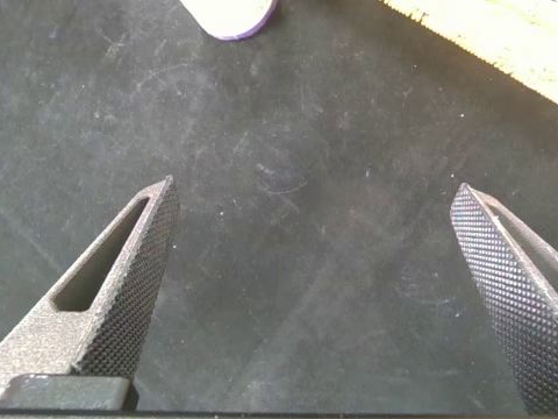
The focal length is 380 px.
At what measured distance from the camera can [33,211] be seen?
321 mm

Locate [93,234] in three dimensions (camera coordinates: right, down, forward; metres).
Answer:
(-0.149, 0.020, 0.306)

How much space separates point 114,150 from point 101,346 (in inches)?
10.19

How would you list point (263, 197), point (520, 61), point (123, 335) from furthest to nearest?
point (263, 197) > point (520, 61) > point (123, 335)

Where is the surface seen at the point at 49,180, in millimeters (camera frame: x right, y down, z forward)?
(-192, -24, 318)

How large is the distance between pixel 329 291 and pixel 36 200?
0.255 m

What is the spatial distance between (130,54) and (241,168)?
0.133 m

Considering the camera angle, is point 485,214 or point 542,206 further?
point 542,206

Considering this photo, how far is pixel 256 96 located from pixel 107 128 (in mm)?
126

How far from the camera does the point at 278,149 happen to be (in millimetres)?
276

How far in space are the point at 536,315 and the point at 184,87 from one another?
27.6 cm

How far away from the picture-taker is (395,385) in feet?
0.823

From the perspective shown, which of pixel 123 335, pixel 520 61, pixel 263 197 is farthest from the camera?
pixel 263 197

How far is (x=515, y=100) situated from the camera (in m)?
0.238

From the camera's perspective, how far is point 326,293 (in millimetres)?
264

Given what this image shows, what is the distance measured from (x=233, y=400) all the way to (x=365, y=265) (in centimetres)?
13.9

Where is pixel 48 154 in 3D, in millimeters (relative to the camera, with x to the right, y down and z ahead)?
(-194, -46, 319)

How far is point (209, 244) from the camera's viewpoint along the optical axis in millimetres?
285

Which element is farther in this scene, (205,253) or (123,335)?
(205,253)

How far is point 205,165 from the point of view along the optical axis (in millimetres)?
288

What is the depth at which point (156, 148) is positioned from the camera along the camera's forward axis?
29.7cm

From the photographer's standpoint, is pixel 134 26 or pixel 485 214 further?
pixel 134 26

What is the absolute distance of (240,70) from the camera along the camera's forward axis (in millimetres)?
284
